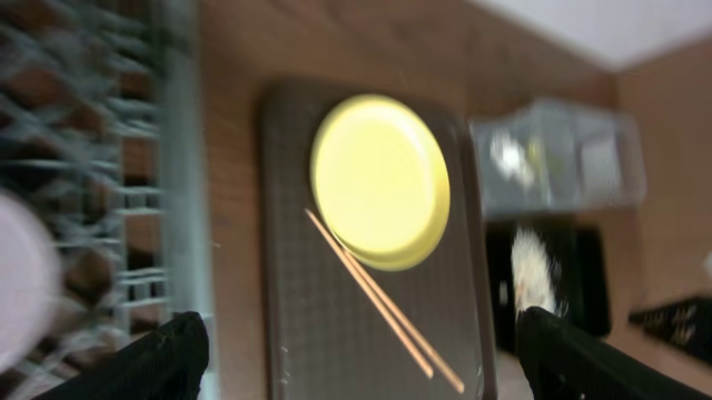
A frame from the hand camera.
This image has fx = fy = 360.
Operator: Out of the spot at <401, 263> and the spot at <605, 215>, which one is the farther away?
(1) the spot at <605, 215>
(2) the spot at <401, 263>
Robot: 1
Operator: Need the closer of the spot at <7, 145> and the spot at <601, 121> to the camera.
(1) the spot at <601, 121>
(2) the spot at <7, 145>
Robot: 2
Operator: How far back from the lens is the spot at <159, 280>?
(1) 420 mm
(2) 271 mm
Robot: 2
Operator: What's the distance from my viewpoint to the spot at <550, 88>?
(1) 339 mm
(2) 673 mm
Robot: 2
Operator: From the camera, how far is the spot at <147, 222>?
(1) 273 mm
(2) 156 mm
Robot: 1
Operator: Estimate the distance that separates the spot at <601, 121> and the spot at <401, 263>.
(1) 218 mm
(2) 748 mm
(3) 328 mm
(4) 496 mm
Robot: 4
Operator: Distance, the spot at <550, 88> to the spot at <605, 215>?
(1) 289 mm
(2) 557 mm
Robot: 1
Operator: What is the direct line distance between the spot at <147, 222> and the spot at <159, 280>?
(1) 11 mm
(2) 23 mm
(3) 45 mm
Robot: 3
